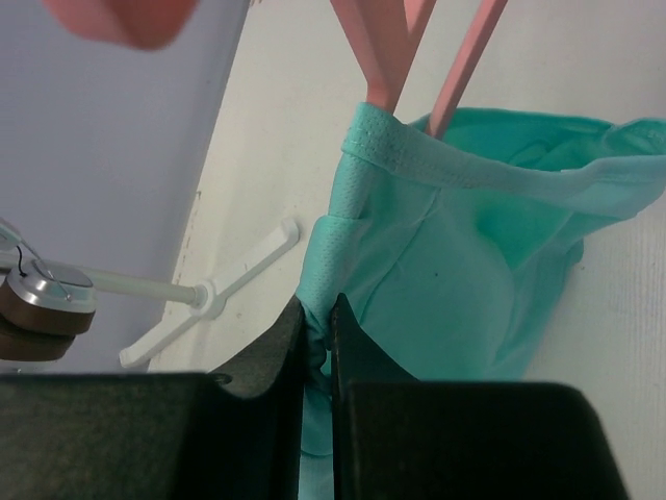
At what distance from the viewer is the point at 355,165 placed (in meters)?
0.127

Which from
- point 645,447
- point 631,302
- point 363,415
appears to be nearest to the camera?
point 363,415

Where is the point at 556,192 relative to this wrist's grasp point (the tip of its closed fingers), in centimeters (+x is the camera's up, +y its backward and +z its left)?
(5.4, -4.7, -11.3)

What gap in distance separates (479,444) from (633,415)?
433 mm

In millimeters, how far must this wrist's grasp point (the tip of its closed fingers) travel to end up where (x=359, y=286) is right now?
24

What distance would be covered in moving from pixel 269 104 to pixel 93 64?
0.259m

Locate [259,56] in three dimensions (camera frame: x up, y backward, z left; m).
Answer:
(0.352, -0.722, 0.143)

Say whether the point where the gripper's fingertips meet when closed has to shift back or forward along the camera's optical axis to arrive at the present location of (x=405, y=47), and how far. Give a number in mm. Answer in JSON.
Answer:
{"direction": "back", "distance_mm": 30}

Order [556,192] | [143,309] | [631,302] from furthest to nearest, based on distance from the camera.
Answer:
1. [143,309]
2. [631,302]
3. [556,192]

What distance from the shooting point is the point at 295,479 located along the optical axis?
0.099 metres

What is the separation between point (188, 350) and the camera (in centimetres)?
62.3

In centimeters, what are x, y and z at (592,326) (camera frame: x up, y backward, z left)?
(-7.1, -39.0, -24.5)

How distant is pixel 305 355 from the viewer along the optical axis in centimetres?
12.1

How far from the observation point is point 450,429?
0.032 metres

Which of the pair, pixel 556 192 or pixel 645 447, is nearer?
pixel 556 192

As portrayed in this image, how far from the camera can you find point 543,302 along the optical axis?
397mm

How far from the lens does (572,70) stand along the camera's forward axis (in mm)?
460

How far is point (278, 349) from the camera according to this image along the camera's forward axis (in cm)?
9.3

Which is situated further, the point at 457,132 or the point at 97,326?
the point at 97,326

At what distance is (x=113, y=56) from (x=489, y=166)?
2.141ft

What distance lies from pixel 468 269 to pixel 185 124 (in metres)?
0.642

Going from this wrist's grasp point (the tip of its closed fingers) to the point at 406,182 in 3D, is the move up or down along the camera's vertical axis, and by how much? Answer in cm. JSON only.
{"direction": "up", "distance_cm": 5.0}

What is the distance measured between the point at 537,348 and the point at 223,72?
70.4 centimetres

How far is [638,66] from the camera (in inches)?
16.89

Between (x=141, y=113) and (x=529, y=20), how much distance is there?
0.579 metres

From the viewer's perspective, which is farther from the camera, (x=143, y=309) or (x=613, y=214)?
(x=143, y=309)

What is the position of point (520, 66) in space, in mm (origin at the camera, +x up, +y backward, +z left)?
(228, -490, -221)
